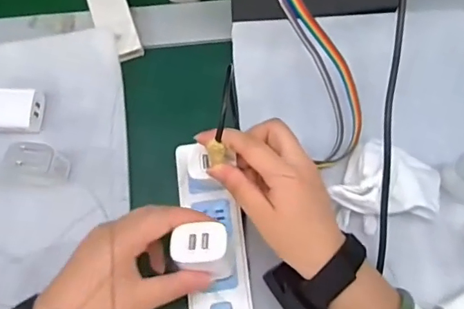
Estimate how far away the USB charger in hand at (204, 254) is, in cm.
37.0
